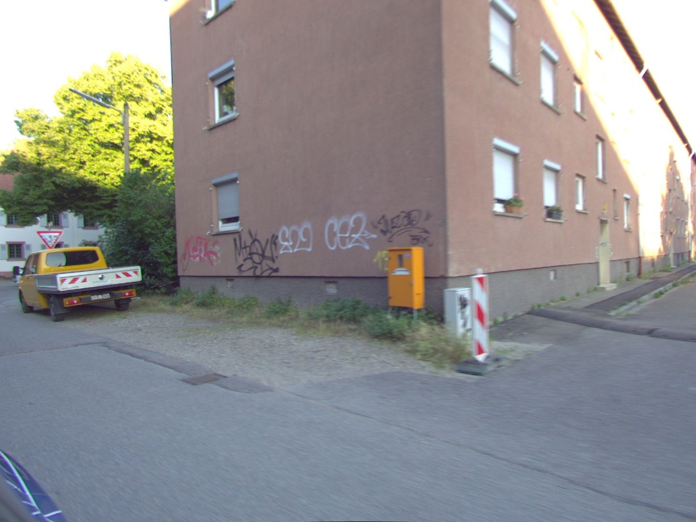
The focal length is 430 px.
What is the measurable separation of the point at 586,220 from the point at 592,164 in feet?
6.67

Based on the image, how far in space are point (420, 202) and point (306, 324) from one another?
3.19 m

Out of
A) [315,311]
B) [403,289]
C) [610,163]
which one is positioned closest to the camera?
[403,289]

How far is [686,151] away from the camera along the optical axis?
3547 cm

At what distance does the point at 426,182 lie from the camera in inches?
280

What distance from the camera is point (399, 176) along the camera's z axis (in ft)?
24.6

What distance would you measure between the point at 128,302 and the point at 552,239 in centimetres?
1169

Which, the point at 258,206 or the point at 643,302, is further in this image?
the point at 643,302

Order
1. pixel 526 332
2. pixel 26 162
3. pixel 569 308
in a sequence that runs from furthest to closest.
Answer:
pixel 26 162, pixel 569 308, pixel 526 332

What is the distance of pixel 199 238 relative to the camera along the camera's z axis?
40.3 feet

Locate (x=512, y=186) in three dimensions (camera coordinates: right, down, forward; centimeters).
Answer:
(348, -153, 905)

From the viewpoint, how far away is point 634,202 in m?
18.3

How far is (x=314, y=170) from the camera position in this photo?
900 cm

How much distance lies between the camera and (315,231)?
29.6 feet

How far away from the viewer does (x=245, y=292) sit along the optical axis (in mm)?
10850

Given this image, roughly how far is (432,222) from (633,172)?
16021 millimetres

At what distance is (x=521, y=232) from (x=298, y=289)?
490 centimetres

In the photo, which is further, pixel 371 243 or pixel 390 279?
pixel 371 243

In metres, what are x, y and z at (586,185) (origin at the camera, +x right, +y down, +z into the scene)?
(7.20, -2.20, 12.89)

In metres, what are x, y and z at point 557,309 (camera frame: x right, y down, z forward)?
(4.80, 1.06, 9.79)

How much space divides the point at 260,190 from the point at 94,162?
2824cm

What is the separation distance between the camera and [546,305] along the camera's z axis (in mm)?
9987
